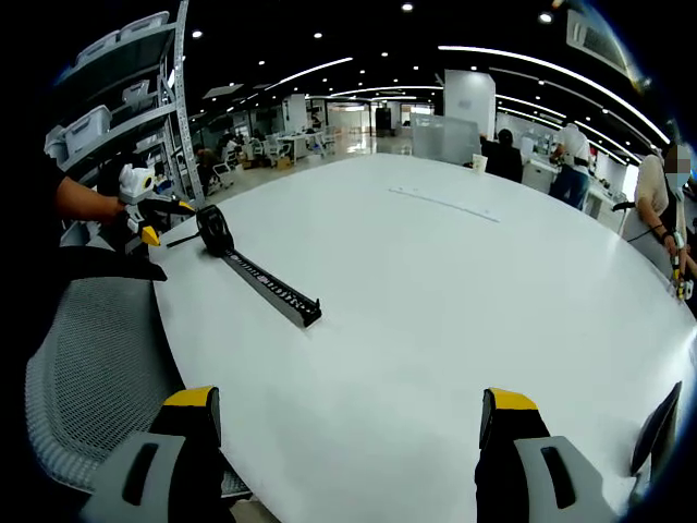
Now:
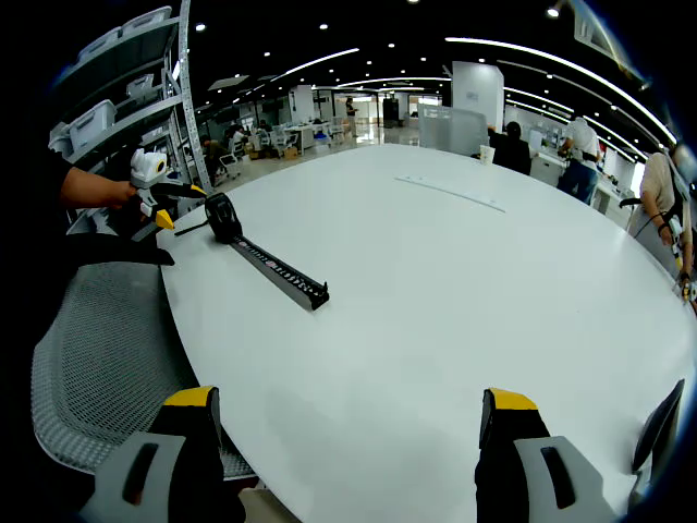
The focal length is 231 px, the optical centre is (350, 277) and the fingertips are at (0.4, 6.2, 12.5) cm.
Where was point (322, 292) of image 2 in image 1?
[314, 309]
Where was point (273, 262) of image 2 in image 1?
[265, 277]
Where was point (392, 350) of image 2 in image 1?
[386, 364]
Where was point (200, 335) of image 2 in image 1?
[193, 350]
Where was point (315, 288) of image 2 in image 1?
[307, 304]
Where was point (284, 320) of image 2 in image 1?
[276, 337]
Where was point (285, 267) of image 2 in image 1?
[277, 282]
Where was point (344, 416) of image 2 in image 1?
[340, 424]
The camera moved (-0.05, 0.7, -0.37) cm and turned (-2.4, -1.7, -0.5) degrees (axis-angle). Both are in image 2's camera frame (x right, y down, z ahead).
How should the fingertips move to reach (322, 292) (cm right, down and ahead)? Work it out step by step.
Match in image 1: (314, 309)
Lens distortion: small
Without the rotation = (314, 309) rotated by (2.4, 1.7, 0.5) degrees = (321, 299)
Parallax in y = 299 - 292 = 7 px, too small to triangulate
Estimated depth: about 24.5 cm
Right of the camera = (x - centre x) * depth / focal length = (322 - 350) * 24.5 / 231 = -3.0 cm
Down from the camera = (y - centre y) * depth / focal length = (292 - 277) * 24.5 / 231 = 1.6 cm
Offset = (right, down, depth) - fingertips = (-3.0, 1.6, 24.5) - (0.4, 6.2, 12.5) = (-3.4, -4.6, 12.0) cm
Between the fingers? no
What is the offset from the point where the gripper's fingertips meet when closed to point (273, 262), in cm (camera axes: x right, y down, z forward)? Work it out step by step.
Match in image 1: (265, 277)
Lens distortion: small
Without the rotation = (265, 277) rotated by (2.4, 1.7, 0.5) degrees = (273, 267)
Parallax in y = 267 - 262 = 5 px, too small to triangulate
Estimated depth: about 30.2 cm
Right of the camera: about -10.5 cm
Down from the camera: about -2.1 cm
Offset = (right, down, depth) - fingertips = (-10.5, -2.1, 30.2) - (0.4, 6.2, 12.5) = (-10.9, -8.3, 17.7) cm
Between the fingers? no
